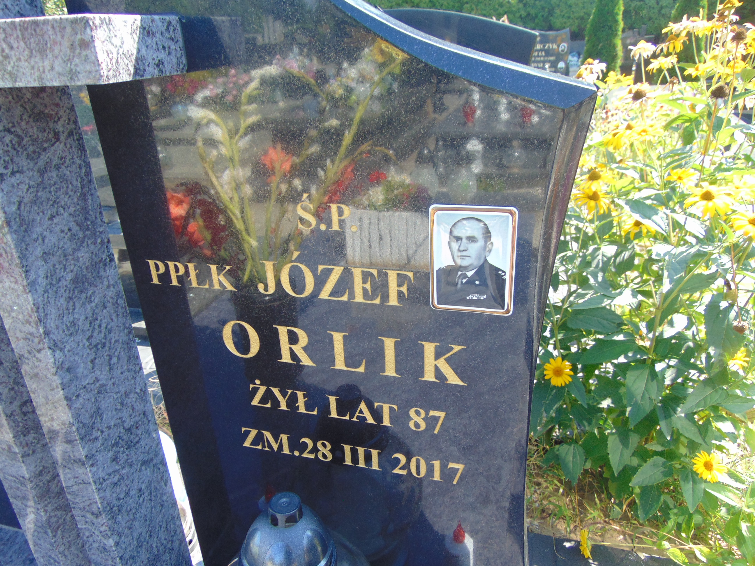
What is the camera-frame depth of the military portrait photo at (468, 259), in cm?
57.8
